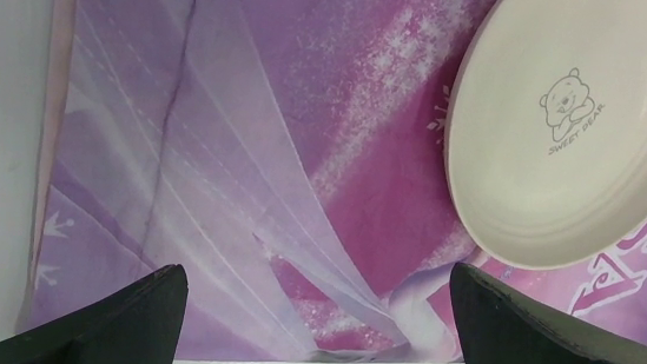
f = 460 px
Query: How far across, left or right, is the plate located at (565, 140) from the jaws?
Result: right by 156 mm
Query: How far off is the plate from whoever took this picture?
Result: approximately 288 mm
